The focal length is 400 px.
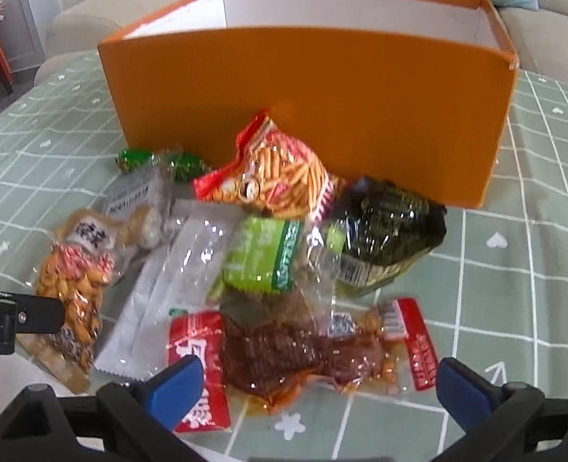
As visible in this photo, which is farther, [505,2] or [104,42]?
[505,2]

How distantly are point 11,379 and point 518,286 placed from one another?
0.315 metres

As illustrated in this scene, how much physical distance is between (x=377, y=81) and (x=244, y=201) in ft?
0.338

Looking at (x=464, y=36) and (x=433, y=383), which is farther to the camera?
(x=464, y=36)

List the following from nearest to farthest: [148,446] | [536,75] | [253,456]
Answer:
[148,446] → [253,456] → [536,75]

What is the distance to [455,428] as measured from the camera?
15.5 centimetres

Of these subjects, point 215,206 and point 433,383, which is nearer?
point 433,383

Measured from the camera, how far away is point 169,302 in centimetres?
21.1

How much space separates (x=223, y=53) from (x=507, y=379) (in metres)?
0.249

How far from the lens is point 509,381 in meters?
0.165

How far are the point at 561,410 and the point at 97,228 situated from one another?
0.260m

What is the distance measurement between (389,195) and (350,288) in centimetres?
5.9

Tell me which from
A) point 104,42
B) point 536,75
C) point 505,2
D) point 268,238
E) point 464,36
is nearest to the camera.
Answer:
point 268,238

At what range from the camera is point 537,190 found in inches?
10.30

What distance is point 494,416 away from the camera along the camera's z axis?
0.067m

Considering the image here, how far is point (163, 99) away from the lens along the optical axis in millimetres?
274

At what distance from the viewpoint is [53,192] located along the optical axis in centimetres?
32.4

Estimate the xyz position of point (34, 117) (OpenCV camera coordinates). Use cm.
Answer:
(-35.9, -16.8, 47.2)

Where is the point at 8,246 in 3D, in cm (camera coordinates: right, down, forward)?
(-23.5, 0.7, 27.9)

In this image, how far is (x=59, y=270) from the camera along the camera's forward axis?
0.209 metres

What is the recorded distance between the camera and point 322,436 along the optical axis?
0.162m

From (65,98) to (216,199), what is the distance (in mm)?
438

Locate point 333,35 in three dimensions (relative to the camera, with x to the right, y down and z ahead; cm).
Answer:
(2.5, -11.1, 20.6)
